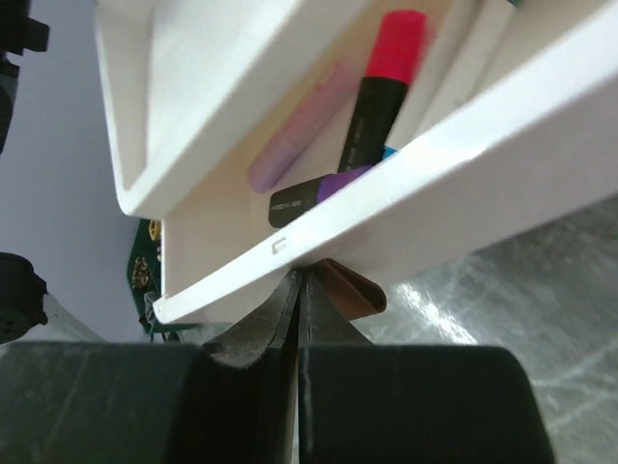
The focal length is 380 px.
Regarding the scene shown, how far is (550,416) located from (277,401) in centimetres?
28.3

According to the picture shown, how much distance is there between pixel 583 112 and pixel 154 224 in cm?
75.3

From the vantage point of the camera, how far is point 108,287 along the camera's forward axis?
857 mm

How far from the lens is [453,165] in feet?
0.304

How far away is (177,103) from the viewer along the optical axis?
0.719 feet

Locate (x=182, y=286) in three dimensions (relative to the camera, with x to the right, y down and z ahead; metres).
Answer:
(-0.083, 0.035, 0.234)

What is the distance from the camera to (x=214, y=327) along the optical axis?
652 millimetres

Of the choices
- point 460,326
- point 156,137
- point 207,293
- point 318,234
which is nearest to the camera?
point 318,234

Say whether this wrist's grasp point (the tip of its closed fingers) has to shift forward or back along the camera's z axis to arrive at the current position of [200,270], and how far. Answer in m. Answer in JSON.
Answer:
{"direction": "forward", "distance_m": 0.095}

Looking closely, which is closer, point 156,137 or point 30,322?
point 156,137

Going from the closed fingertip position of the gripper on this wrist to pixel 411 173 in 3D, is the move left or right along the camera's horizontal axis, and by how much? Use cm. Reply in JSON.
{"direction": "right", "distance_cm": 3.1}

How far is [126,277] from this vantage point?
0.870 meters

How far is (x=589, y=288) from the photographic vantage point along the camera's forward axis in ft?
0.840

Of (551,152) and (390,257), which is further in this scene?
(390,257)

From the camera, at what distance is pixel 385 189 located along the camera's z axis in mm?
107

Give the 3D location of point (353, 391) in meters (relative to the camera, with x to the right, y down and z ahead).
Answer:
(0.003, 0.013, 0.031)

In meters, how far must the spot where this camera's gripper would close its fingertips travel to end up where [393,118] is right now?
0.099

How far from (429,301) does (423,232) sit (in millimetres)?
232

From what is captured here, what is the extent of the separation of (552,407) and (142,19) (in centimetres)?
41.3

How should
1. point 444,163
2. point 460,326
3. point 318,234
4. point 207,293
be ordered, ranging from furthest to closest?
point 460,326 > point 207,293 > point 318,234 > point 444,163

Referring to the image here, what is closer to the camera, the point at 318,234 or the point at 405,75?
the point at 318,234

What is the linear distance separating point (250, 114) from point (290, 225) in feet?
0.184

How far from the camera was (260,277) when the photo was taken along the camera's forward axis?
0.148 meters

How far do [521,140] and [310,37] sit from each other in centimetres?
7.7

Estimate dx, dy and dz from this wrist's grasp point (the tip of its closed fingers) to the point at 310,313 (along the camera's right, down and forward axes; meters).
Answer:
(0.004, 0.003, -0.054)

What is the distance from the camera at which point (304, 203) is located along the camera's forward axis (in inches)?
8.21

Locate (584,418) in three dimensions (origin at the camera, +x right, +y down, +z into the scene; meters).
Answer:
(0.177, 0.124, 0.248)
